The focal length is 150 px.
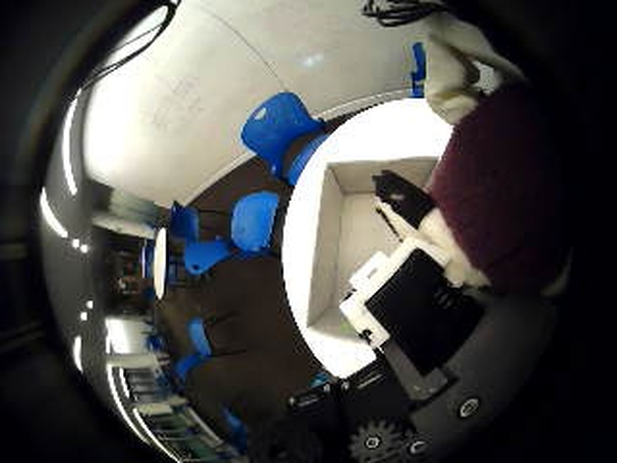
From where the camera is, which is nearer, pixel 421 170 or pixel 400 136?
pixel 421 170

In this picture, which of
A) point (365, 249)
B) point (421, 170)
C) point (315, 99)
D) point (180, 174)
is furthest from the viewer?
point (180, 174)

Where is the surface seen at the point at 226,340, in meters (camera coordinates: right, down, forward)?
(-1.131, 1.591, 1.557)

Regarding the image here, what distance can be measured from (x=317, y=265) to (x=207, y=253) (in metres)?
0.764

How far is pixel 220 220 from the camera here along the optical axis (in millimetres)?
2124

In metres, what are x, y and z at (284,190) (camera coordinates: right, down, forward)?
(-0.259, -0.458, 1.676)

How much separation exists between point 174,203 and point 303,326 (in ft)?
5.968

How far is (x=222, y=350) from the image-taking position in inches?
57.65

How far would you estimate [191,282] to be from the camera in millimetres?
2220

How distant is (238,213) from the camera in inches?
46.33

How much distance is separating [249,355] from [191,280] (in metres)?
1.837

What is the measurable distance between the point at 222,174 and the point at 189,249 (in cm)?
211.3

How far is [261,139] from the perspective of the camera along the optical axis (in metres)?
0.784

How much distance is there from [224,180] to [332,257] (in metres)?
2.814

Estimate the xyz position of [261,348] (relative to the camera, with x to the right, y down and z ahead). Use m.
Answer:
(-0.515, 1.373, 1.317)

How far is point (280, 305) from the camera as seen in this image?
1.361m

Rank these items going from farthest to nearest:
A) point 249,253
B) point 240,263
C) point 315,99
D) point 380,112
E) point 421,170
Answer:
point 240,263
point 315,99
point 249,253
point 380,112
point 421,170

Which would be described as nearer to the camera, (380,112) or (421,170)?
(421,170)

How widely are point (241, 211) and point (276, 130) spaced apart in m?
0.696

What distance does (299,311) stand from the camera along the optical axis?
0.410m

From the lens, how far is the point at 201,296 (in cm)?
203.0

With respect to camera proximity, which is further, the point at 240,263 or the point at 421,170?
the point at 240,263

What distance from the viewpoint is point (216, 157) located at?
202.2 cm
